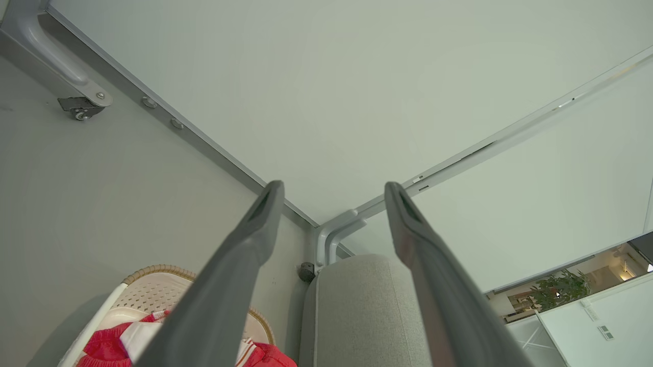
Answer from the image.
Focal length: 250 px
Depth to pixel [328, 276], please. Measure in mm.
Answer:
It's 712 millimetres away.
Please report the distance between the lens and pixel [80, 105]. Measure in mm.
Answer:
Its depth is about 479 millimetres.
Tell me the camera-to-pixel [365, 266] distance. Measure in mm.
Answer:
671 millimetres, roughly.
